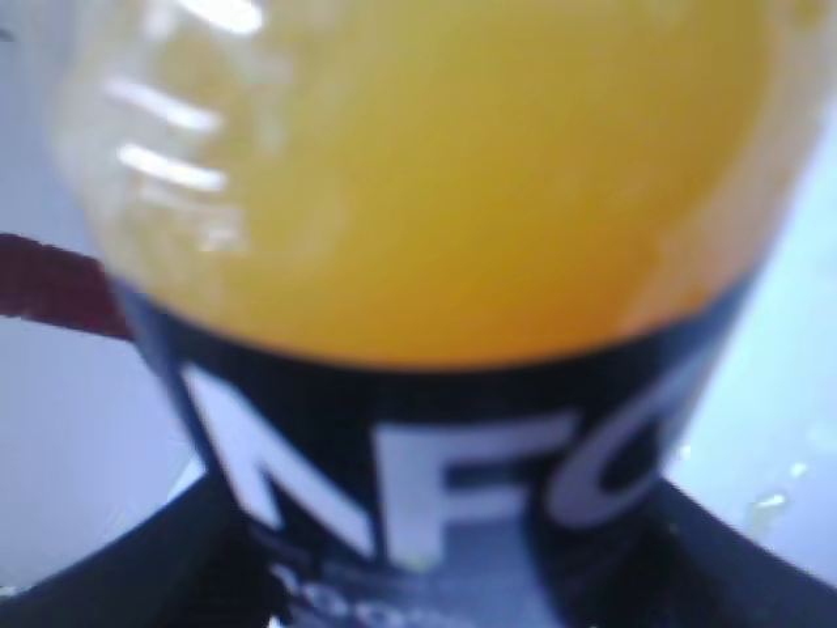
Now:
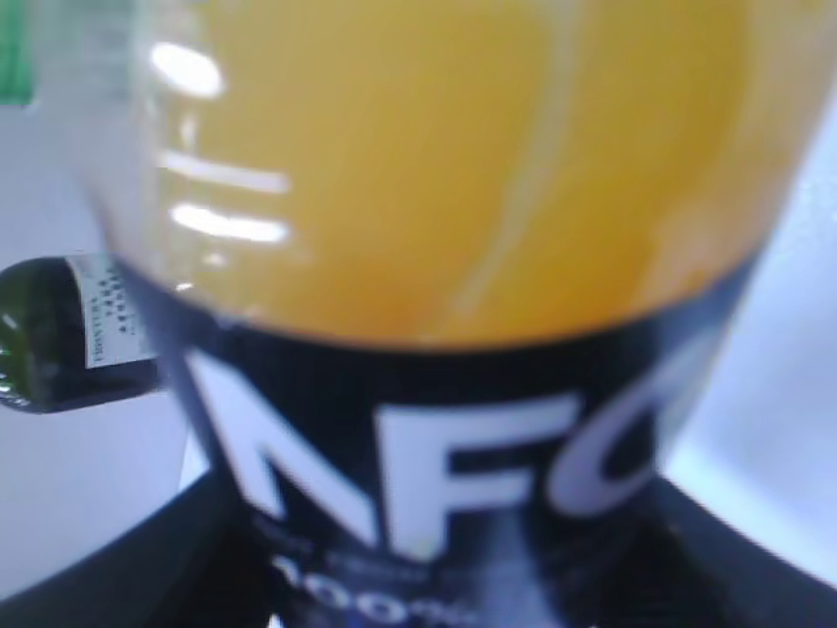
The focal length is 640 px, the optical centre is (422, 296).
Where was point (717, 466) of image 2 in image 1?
hidden
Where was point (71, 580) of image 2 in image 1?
on the gripper
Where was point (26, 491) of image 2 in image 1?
[7, 465]
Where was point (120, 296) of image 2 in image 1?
hidden
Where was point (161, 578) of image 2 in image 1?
on the gripper
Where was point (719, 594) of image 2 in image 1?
on the gripper
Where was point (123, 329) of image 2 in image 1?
hidden
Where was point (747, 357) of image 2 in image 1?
[803, 517]
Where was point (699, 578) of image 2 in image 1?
on the gripper
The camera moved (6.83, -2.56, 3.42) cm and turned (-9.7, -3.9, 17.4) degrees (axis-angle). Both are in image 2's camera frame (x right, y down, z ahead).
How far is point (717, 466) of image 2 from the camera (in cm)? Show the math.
Same point in image 1: hidden, so can't triangulate
Depth ≈ 20.9 cm
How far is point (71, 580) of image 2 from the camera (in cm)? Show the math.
Same point in image 1: it moves with the camera, so can't triangulate
Depth ≈ 6.9 cm
